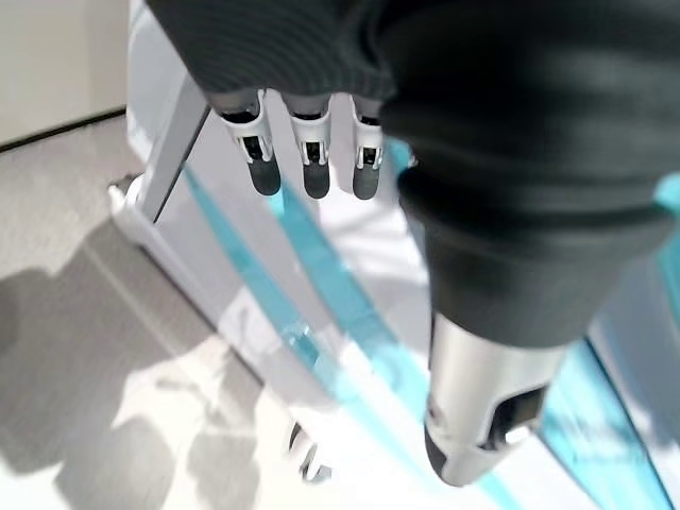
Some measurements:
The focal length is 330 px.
### How far into the scene is the spot at pixel x=105, y=201, counting from the camera in inches?
22.4 inches.

### More than 30 inches between the camera and the spot at pixel x=61, y=311? True or false?
False.

### Let me know the depth of the spot at pixel x=31, y=140. Give it in inches.
20.7 inches.

